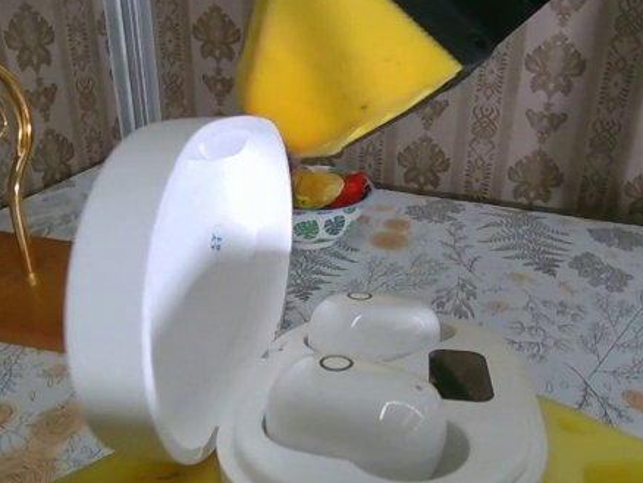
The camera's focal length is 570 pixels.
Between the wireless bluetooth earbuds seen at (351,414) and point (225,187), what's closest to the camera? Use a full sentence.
Between the wireless bluetooth earbuds seen at (351,414) and point (225,187), the lens is nearest to the wireless bluetooth earbuds seen at (351,414).
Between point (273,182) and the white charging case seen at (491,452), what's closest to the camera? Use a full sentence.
Between point (273,182) and the white charging case seen at (491,452), the lens is nearest to the white charging case seen at (491,452).
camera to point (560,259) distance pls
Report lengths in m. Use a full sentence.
In camera coordinates, point (560,259) has a depth of 0.541 metres.
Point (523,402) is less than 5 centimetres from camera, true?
No.
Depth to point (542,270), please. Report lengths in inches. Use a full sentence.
Looking through the camera, point (542,270) is about 20.5 inches away.
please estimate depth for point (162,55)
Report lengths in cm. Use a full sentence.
Measured from the camera, point (162,55) is 78.5 centimetres away.
